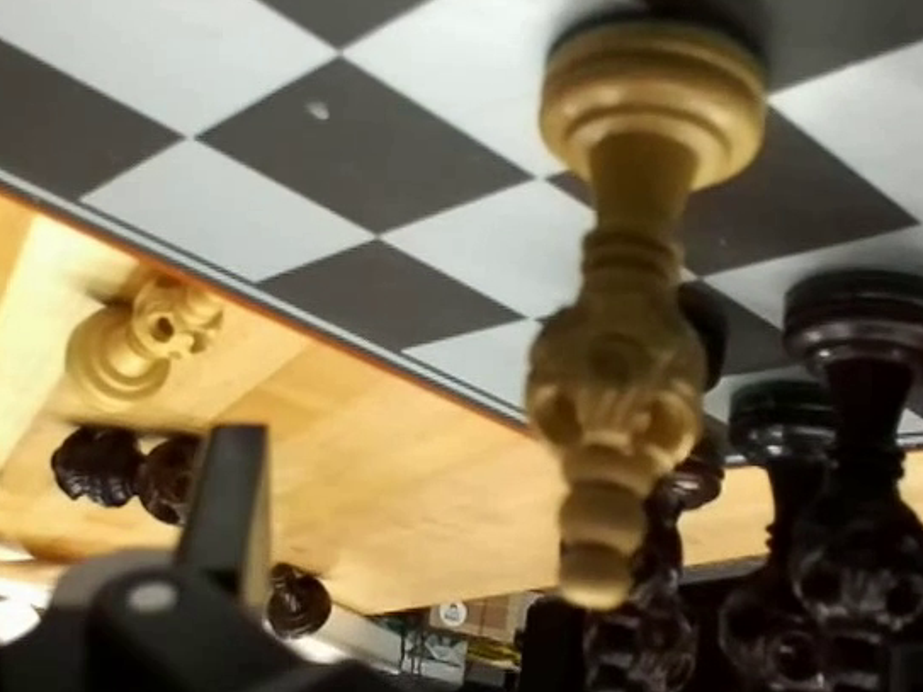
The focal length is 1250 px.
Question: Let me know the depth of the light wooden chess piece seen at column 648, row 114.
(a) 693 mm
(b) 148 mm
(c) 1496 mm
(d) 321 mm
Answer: (b) 148 mm

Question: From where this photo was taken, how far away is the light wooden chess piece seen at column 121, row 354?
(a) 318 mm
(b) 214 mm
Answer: (a) 318 mm

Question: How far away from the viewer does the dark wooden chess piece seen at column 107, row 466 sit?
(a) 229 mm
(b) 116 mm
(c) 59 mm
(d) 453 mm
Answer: (d) 453 mm

